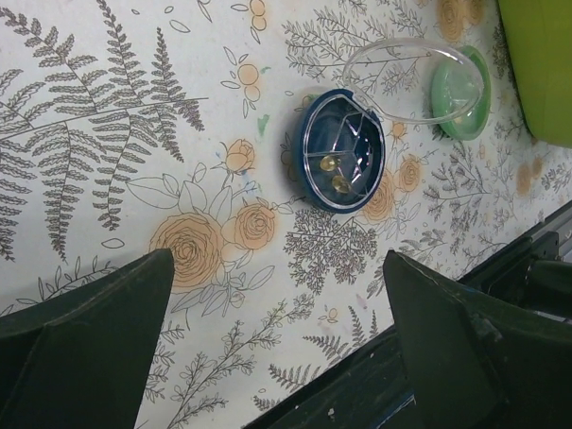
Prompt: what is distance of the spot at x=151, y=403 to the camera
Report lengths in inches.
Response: roughly 7.1 inches

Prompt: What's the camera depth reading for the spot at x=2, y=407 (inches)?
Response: roughly 2.5 inches

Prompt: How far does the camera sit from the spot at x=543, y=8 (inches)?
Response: roughly 12.5 inches

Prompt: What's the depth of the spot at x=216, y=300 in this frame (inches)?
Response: roughly 7.8 inches

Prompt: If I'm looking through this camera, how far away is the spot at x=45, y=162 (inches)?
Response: roughly 5.7 inches

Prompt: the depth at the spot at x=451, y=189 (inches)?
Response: roughly 13.1 inches

